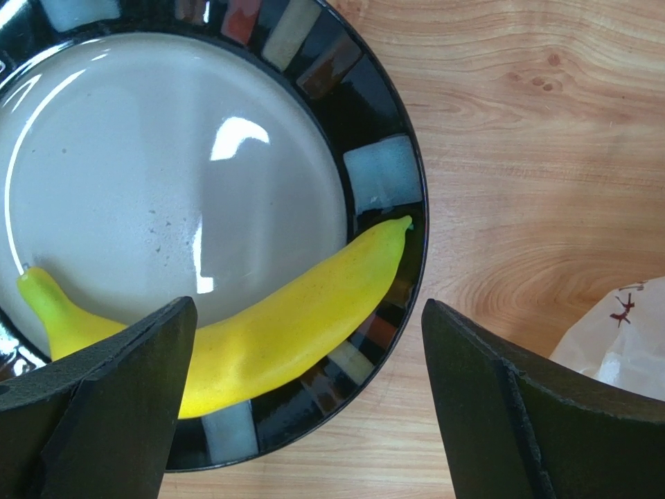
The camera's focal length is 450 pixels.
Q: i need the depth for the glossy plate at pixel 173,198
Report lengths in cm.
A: 19.3 centimetres.
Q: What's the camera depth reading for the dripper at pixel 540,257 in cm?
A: No dripper in view, so I can't say.
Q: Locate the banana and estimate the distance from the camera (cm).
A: 278,333, 17.6 centimetres
